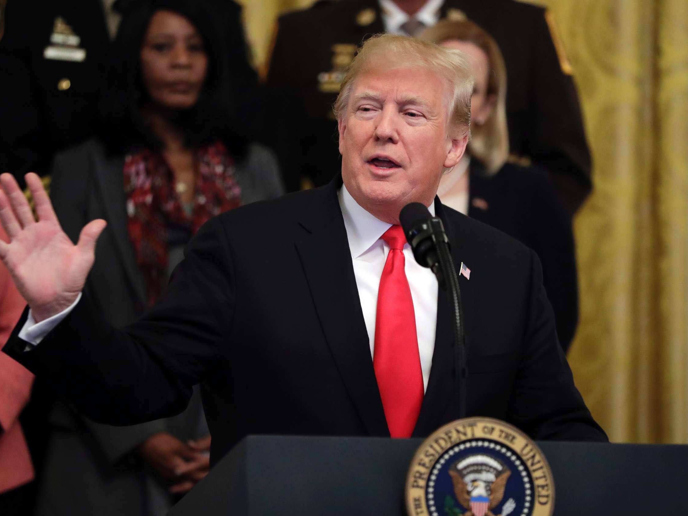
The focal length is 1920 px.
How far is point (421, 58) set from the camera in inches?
161

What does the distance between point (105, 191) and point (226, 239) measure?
2.19 meters

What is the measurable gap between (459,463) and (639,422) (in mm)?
5539

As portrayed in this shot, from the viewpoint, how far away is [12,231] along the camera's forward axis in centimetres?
297

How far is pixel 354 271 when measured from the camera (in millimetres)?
3914

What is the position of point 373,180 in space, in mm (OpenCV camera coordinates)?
(62, -160, 3963)

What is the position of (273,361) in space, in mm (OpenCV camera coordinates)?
(-136, 200, 3703)

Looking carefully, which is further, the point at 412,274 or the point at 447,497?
the point at 412,274

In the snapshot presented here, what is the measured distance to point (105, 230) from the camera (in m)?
6.00

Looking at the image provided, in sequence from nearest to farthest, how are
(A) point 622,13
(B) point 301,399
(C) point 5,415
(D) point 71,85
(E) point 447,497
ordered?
1. (E) point 447,497
2. (B) point 301,399
3. (C) point 5,415
4. (D) point 71,85
5. (A) point 622,13

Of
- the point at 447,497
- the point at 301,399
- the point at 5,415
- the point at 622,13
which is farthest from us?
the point at 622,13

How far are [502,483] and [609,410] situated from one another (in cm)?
542

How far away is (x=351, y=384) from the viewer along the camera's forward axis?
3.61 m

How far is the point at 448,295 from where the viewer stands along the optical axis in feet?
9.67

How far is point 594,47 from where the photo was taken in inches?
318

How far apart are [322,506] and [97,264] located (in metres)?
3.46

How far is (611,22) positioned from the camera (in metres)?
8.07

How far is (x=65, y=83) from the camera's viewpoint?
6.46m

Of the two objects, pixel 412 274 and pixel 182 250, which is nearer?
pixel 412 274

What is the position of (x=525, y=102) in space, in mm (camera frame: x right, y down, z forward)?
(704, -603, 7447)

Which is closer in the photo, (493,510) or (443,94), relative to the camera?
(493,510)

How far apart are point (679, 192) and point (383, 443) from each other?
18.0 feet

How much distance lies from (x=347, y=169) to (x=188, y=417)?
2025mm
